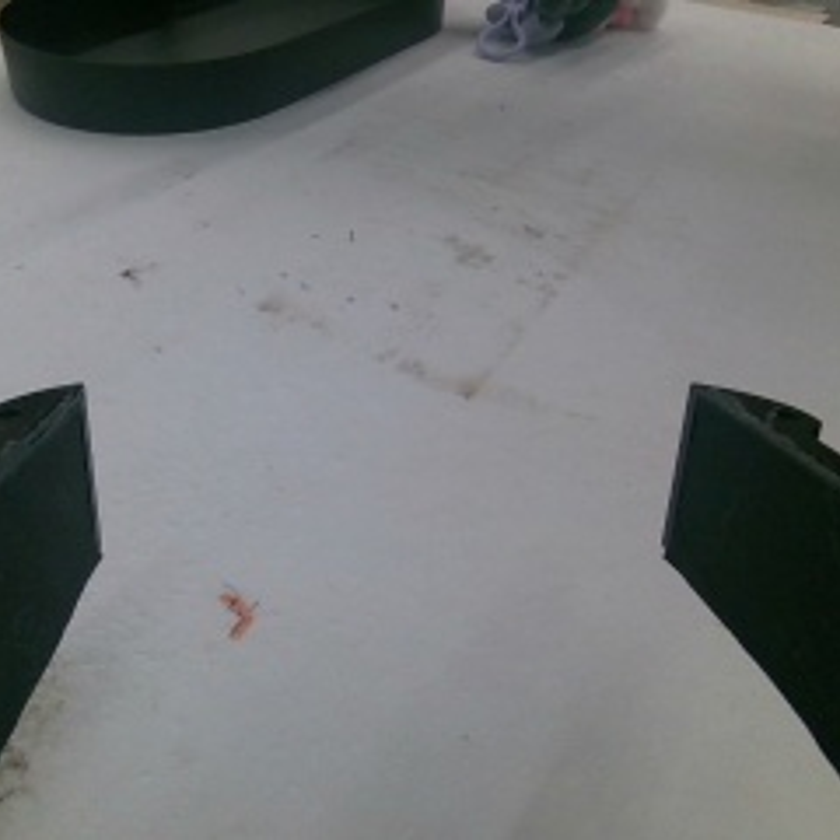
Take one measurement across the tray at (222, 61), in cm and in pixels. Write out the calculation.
True size ≈ 18.9 cm
Edges: (8, 66), (372, 66)
Size in the image = 372 - 8 = 364 px
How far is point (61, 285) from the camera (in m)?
0.253
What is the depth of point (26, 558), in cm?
8.2
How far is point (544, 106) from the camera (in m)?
0.395
